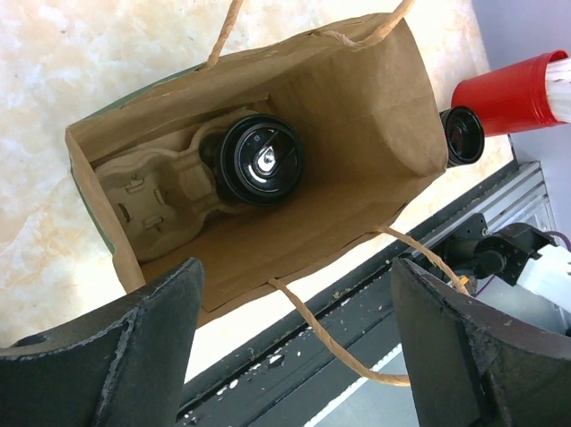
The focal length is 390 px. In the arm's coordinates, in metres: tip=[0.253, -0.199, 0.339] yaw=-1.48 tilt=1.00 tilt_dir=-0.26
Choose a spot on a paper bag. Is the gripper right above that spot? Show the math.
Paper bag: at (351, 96)
Spot straight below the gripper: (163, 241)
Gap right in the picture ≈ 0.110 m
Gap up in the picture ≈ 0.118 m
Picture right, in the arm's axes = (cos(yaw), sin(yaw)) = (cos(-1.48), sin(-1.48)) = (0.091, -0.996)
Picture up, in the arm's axes = (-sin(yaw), cos(yaw)) = (0.996, 0.091)
Move = gap right × picture right + gap up × picture up = 0.110 × (0.091, -0.996) + 0.118 × (0.996, 0.091) = (0.128, -0.099) m
New position = tip + move = (0.253, -0.199) + (0.128, -0.099) = (0.381, -0.298) m
Distance to move = √(0.128² + (-0.099)²) = 0.162 m
Lined up (within 0.02 m)? 0.162 ≥ 0.02, so no
